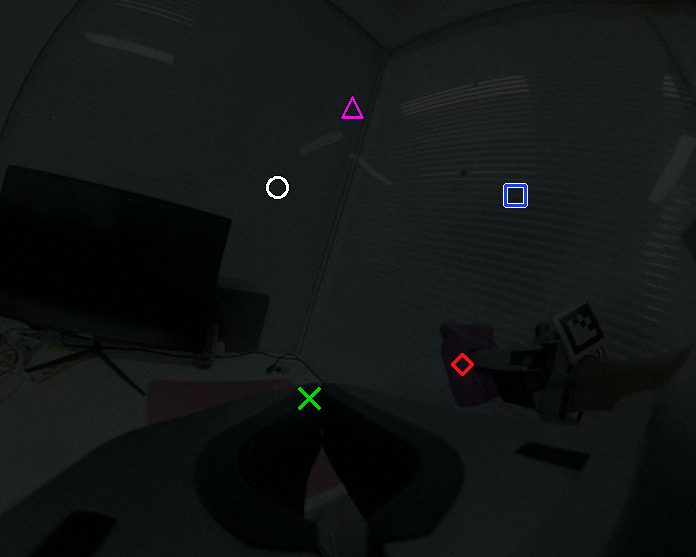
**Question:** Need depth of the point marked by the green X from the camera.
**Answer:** 3.5 inches

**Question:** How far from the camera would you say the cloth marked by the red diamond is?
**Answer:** 11.4 inches

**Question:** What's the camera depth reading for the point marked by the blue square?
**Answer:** 19.5 inches

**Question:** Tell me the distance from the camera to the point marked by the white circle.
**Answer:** 29.6 inches

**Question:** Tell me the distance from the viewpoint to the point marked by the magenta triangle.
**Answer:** 34.4 inches

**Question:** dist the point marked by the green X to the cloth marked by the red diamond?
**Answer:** 11.0 inches

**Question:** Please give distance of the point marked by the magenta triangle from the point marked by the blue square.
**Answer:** 31.4 inches

